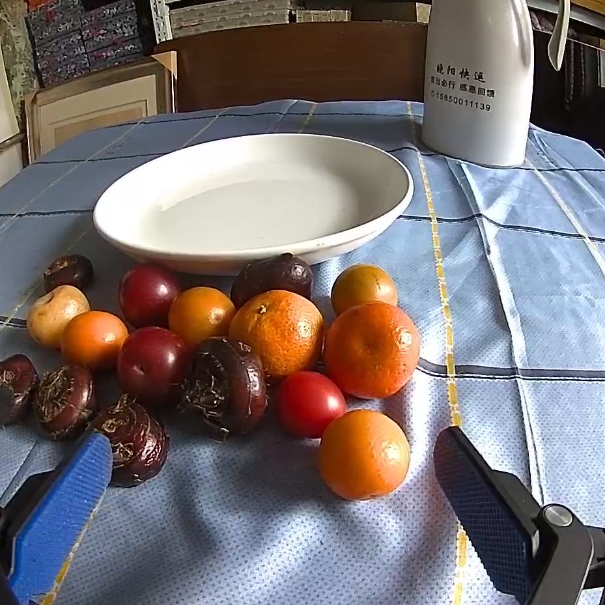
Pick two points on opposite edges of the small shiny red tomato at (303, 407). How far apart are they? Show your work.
Physical size ≈ 2.8 cm
Edge pixels: (284, 427), (330, 380)
Size in pixels = √((330 - 284)² + (427 - 380)²) = 66 px
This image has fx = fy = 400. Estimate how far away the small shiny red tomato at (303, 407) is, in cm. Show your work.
Depth = focal length × physical size / size in pixels = 400 × 2.8 / 66 = 17.0 cm
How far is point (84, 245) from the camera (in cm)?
33.3
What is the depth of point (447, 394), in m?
0.184
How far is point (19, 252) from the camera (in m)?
0.344
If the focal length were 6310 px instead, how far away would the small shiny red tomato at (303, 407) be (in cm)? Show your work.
Depth = focal length × physical size / size in pixels = 6310 × 2.8 / 66 = 267.7 cm
